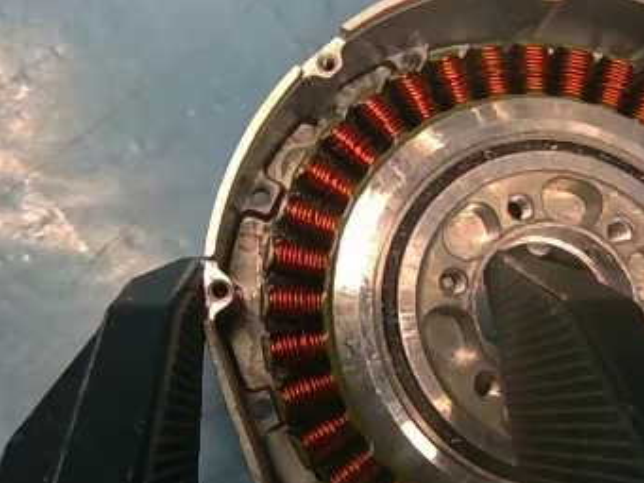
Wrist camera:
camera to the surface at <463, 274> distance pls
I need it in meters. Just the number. 0.113
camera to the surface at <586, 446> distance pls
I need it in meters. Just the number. 0.076
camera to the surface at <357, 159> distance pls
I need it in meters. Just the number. 0.112
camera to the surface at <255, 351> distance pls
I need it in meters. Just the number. 0.108
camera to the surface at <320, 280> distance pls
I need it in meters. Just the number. 0.109
